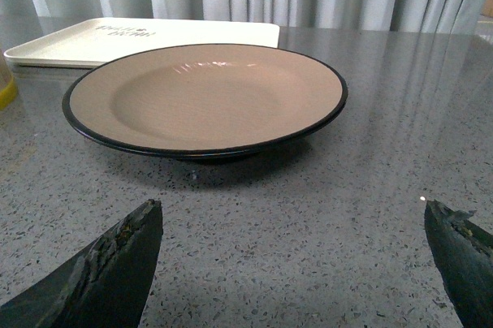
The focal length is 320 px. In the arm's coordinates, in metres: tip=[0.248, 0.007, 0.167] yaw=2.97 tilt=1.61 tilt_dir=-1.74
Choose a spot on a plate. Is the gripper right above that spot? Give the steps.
Plate: at (206, 101)
Spot straight below the gripper: below the image
Offset right in the image ≈ -0.063 m
Offset up in the image ≈ 0.215 m
Image right, in the arm's axes = (cos(yaw), sin(yaw)) = (cos(2.97), sin(2.97)) = (-0.985, 0.171)
Image up, in the arm's axes = (-sin(yaw), cos(yaw)) = (-0.171, -0.985)
Move = offset right × image right + offset up × image up = -0.063 × (-0.985, 0.171) + 0.215 × (-0.171, -0.985) = (0.025, -0.223) m
Target = tip + move = (0.248, 0.007) + (0.025, -0.223) = (0.273, -0.216) m
Length of the move = √(0.025² + (-0.223)²) = 0.224 m
Lined up (within 0.02 m)? 0.224 ≥ 0.02, so no
